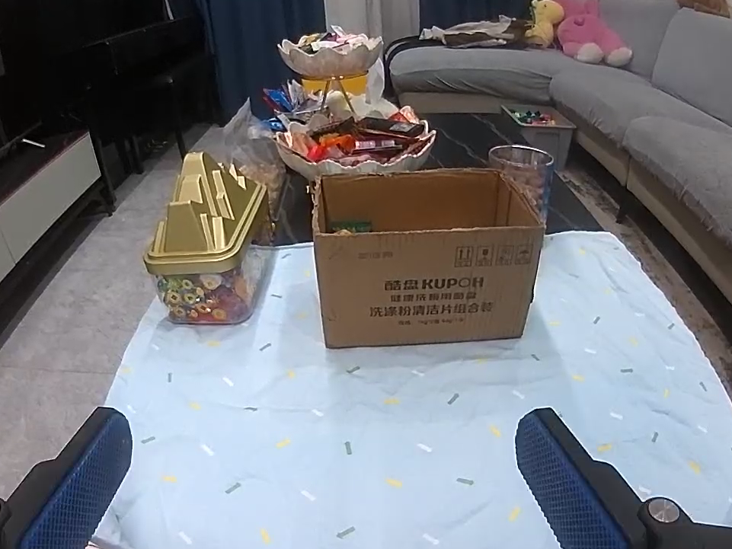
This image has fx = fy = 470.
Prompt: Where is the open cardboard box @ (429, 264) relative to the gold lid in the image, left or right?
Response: right

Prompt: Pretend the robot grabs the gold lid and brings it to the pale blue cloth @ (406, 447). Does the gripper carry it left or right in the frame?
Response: right

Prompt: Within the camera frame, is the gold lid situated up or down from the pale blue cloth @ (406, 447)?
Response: up

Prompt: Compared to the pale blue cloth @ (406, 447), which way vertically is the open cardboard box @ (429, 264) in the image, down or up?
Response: up

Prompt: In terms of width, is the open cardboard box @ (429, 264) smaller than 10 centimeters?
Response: no

